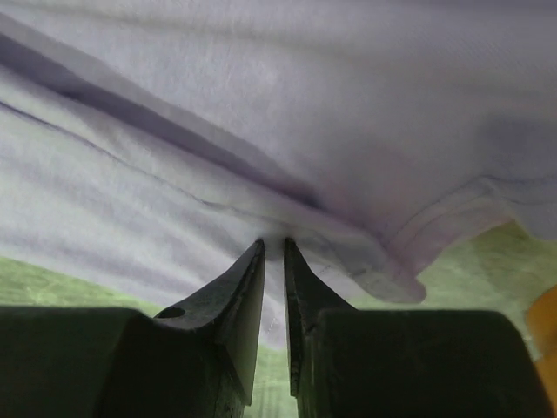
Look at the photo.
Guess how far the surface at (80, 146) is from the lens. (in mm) 113 mm.
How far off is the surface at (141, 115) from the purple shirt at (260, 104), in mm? 38 mm.
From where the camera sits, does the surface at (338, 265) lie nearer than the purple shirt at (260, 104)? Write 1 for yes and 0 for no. 0
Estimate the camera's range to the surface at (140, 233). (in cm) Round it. 14 cm.
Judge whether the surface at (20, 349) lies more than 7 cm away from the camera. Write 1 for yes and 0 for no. 0
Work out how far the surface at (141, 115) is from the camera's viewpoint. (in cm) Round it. 11 cm.
